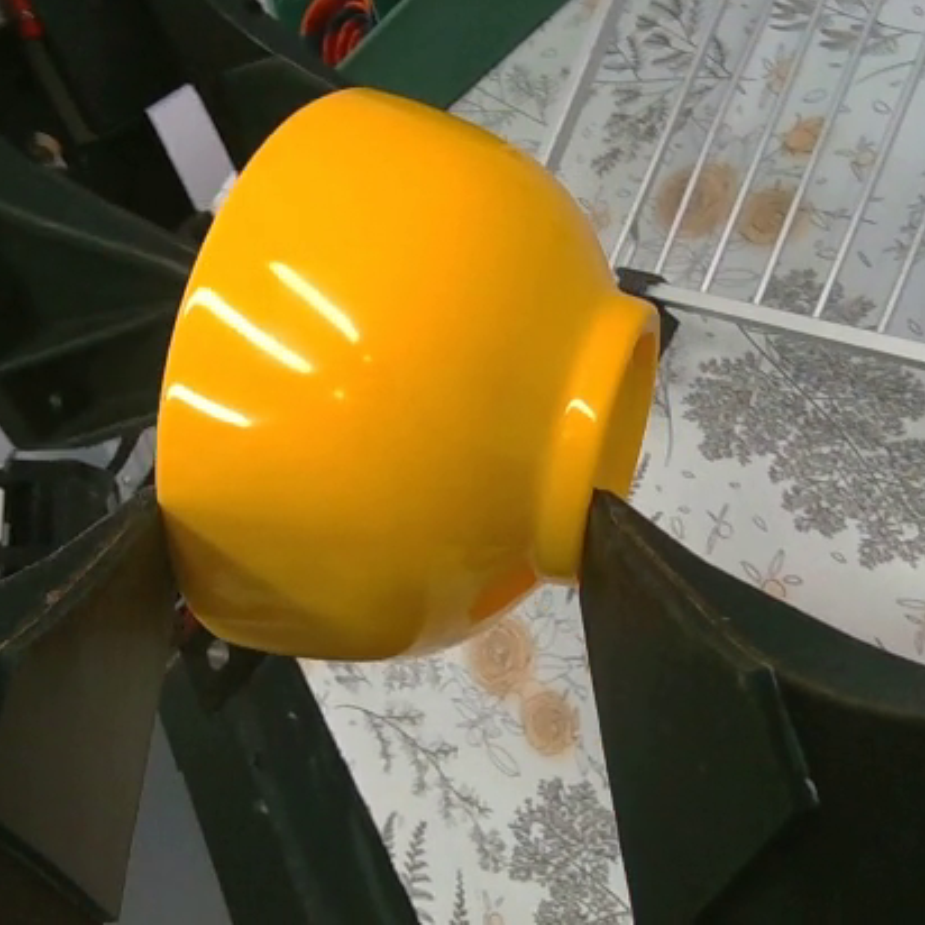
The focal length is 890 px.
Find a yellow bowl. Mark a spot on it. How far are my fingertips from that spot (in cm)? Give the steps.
Where the fingertips would meet: at (383, 509), depth ≈ 14.9 cm
Yellow bowl: at (407, 387), depth ≈ 12.6 cm
Ahead = object depth - fingertip depth = 12.6 - 14.9 = -2.3 cm
Right of the fingertips ≈ 0.4 cm
Down from the fingertips ≈ -2.0 cm
Total distance = sqrt(ahead^2 + right^2 + down^2) = sqrt((-2.3)^2 + 0.4^2 + (-2.0)^2) = 3.1 cm
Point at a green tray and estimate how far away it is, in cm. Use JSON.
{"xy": [463, 3], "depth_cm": 49.4}
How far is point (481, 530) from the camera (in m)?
0.14
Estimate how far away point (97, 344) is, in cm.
19.3
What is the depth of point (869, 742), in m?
0.06
